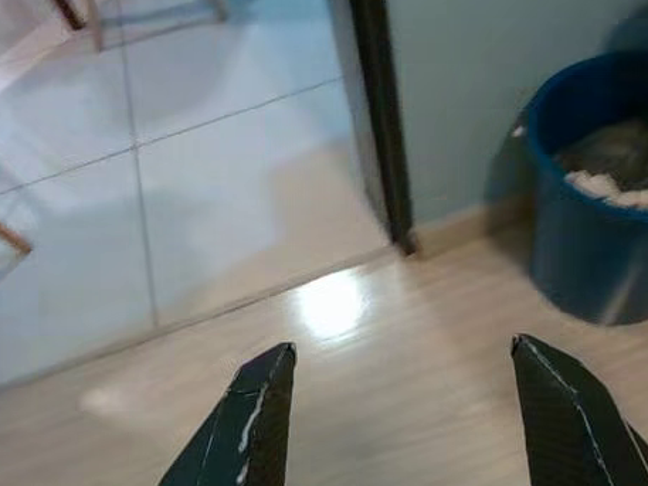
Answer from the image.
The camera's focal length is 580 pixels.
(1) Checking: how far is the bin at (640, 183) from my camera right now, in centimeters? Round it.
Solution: 76 centimeters.
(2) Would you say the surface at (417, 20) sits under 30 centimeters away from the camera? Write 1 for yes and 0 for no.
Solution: 0
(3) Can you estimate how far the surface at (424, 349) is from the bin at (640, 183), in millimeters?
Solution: 380 millimeters.
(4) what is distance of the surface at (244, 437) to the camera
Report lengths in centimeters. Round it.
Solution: 8 centimeters.
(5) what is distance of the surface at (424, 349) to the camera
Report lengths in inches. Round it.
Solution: 34 inches.
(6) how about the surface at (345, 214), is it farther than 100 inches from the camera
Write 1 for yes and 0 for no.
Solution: 0
